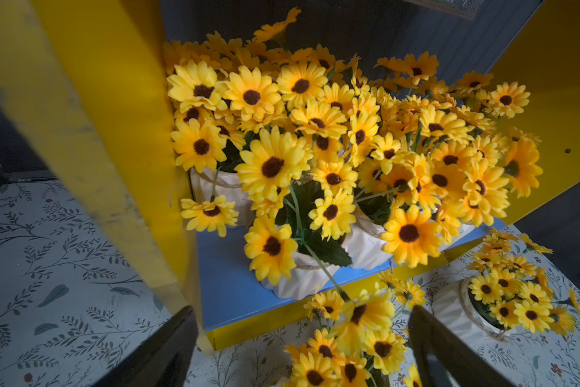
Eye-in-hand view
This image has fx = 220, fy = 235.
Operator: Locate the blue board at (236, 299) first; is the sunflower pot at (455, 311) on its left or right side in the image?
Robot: Right.
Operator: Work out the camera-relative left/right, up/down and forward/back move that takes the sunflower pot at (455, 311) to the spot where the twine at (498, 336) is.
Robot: Right: 0.041 m, down: 0.019 m, back: 0.035 m.
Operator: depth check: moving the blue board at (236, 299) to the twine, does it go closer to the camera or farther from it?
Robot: Farther.
